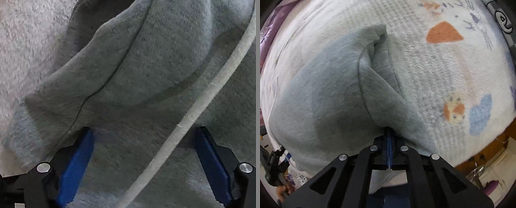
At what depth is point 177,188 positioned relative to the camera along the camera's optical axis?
12.1cm

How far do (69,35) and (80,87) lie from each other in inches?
1.52

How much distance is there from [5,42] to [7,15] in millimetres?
19

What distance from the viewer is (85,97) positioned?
0.328 feet

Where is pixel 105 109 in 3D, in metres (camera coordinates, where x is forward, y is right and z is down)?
(0.105, -0.013, 0.003)

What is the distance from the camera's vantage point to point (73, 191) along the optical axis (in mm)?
79

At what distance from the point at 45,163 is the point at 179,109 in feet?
0.25

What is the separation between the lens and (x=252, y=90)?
0.10m

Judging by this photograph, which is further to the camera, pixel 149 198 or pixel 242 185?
pixel 149 198

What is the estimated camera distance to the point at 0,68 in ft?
0.34

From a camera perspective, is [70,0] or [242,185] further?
[70,0]

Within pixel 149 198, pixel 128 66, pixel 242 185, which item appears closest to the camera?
pixel 242 185

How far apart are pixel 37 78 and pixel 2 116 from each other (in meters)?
0.04

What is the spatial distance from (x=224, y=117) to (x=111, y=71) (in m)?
0.08

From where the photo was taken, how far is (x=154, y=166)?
10.1 cm

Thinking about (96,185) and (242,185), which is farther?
(96,185)

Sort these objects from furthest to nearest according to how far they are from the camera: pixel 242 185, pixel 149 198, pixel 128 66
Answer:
pixel 149 198, pixel 128 66, pixel 242 185

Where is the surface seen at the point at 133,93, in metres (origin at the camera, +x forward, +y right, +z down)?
(0.099, 0.003, -0.006)

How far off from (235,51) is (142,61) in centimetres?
5.3

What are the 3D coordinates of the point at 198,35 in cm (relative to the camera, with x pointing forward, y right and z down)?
(8.5, 3.5, -3.4)

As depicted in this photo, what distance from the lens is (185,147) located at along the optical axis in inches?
4.52

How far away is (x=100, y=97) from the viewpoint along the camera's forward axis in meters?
0.10

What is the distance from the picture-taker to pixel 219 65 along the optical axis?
0.317 feet
